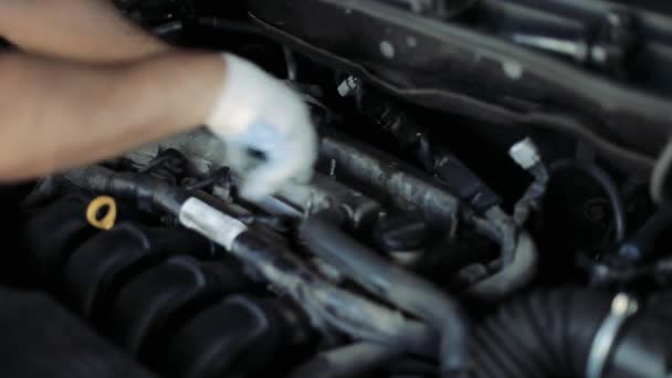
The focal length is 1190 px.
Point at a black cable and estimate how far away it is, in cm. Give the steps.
Location: (606, 188)
Edges: (573, 159), (626, 233)
Size in pixels = √((626 - 573)² + (233 - 159)²) = 91 px
True size ≈ 9.2 cm
Depth = focal length · true size / size in pixels = 1190 · 9.2 / 91 = 120.3 cm
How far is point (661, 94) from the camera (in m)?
1.10
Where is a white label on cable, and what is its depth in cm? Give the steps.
Location: (211, 222)
Edges: (181, 208), (239, 235)
Size in pixels = √((239 - 181)² + (235 - 208)²) = 64 px
True size ≈ 6.9 cm
Depth = focal length · true size / size in pixels = 1190 · 6.9 / 64 = 128.3 cm
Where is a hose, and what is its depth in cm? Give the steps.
Location: (268, 262)
Edges: (79, 169), (433, 355)
Size in pixels = √((433 - 79)² + (355 - 169)²) = 400 px
True size ≈ 40.9 cm
Depth = focal length · true size / size in pixels = 1190 · 40.9 / 400 = 121.7 cm
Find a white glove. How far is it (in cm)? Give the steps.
Location: (263, 128)
Edges: (230, 54), (285, 180)
Size in pixels = √((285 - 230)² + (180 - 54)²) = 137 px
True size ≈ 14.3 cm
Depth = focal length · true size / size in pixels = 1190 · 14.3 / 137 = 124.2 cm
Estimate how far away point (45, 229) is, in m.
1.29
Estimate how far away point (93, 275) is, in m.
1.22
